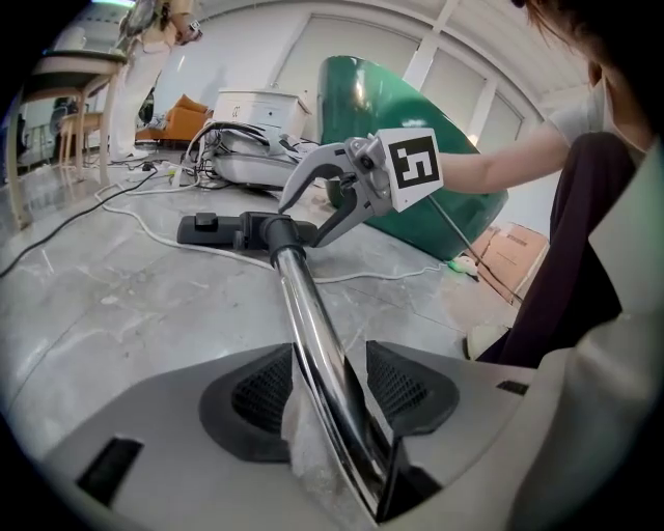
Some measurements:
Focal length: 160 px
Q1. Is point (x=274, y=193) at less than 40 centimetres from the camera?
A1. No

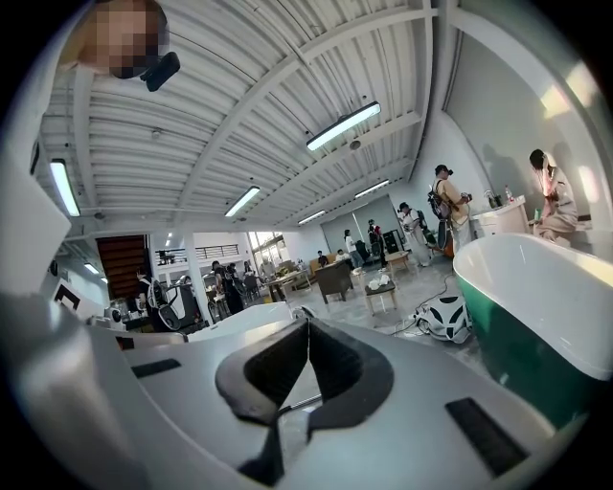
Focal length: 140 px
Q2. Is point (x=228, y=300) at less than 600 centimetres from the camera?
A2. Yes

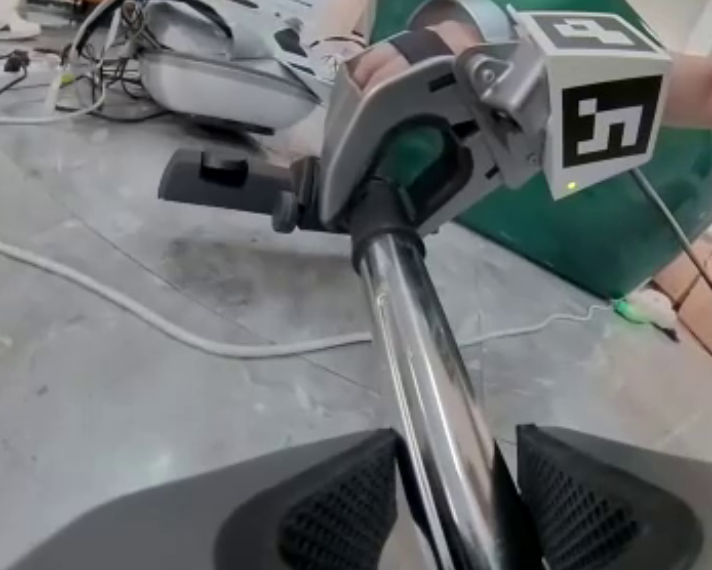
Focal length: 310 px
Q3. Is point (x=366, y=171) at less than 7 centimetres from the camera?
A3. No

